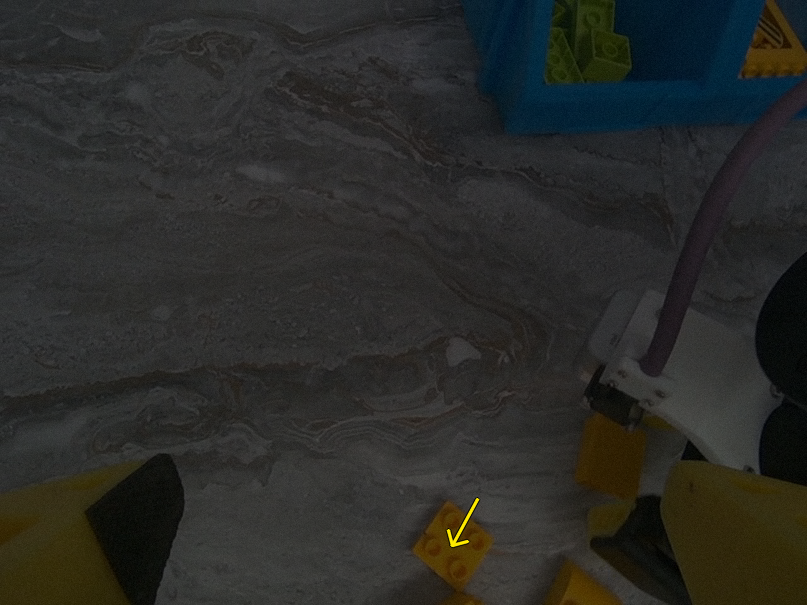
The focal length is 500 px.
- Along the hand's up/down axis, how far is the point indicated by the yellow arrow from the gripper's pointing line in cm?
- Down 15.0cm.
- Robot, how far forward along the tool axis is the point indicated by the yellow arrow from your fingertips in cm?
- About 10.6cm.
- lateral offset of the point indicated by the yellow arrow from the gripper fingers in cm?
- Right 1.9cm.
